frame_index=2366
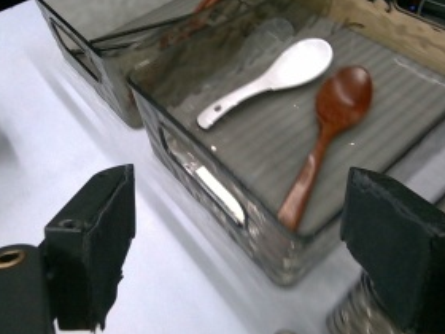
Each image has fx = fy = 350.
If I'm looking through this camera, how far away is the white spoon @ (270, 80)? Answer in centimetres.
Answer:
29.9 cm
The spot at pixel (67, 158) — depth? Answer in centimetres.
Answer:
28.2 cm
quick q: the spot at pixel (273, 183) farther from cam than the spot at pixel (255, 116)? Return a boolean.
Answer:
False
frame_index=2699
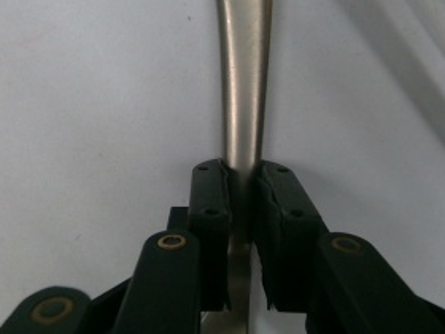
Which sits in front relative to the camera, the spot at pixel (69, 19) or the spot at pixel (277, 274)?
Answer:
The spot at pixel (277, 274)
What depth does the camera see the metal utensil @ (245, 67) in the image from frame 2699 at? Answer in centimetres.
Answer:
8.3 cm
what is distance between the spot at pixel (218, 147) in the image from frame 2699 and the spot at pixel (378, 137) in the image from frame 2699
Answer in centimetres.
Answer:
5.1 cm
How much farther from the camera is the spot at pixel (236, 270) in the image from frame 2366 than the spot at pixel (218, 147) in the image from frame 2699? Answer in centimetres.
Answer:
12.5 cm
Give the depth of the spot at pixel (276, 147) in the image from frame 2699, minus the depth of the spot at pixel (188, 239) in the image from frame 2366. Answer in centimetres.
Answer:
-13.6 cm
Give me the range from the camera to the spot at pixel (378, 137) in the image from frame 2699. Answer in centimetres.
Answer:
10.7 cm
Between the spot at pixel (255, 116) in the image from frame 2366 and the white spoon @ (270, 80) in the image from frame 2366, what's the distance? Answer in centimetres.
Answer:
3.6 cm
